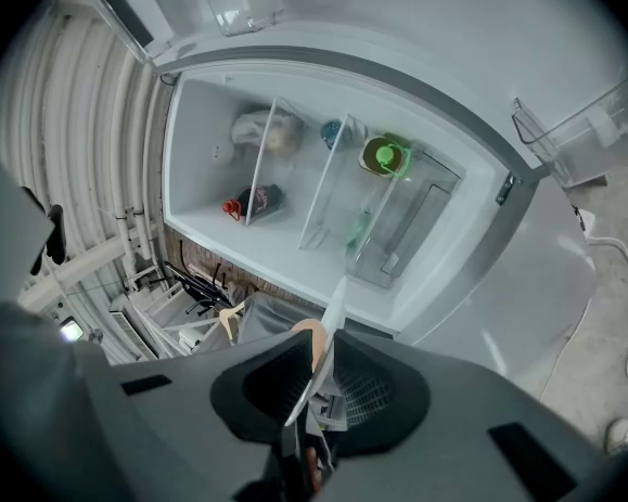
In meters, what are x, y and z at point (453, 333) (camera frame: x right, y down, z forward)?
(0.309, 0.184, 0.272)

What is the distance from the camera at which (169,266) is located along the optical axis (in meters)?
0.788

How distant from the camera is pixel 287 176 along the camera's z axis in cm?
71.8

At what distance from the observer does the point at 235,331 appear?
73.3cm

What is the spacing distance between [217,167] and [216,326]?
1078mm

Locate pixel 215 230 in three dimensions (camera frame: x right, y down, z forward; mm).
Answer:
(-308, -64, 473)

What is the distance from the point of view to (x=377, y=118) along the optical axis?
0.975 feet

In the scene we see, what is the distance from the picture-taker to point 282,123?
0.468 metres

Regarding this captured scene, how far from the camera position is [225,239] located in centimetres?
45.6

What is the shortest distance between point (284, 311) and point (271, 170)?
631mm

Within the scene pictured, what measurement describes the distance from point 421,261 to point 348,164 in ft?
1.580

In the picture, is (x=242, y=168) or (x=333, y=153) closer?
(x=333, y=153)

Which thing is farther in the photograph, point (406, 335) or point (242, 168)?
point (242, 168)

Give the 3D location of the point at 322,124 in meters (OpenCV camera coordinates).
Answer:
(0.026, -0.445, 0.495)

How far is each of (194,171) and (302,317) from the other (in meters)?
0.650

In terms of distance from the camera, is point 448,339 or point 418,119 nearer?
point 418,119

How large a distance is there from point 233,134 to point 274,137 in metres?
0.162

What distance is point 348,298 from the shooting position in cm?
41.6

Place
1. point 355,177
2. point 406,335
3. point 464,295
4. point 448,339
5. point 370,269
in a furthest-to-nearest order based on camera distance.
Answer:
1. point 355,177
2. point 370,269
3. point 406,335
4. point 448,339
5. point 464,295

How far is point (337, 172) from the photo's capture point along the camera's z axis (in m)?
0.651

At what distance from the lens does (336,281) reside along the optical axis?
45.8cm

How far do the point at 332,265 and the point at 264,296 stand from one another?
0.324 meters

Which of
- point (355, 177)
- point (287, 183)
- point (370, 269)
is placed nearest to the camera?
point (370, 269)
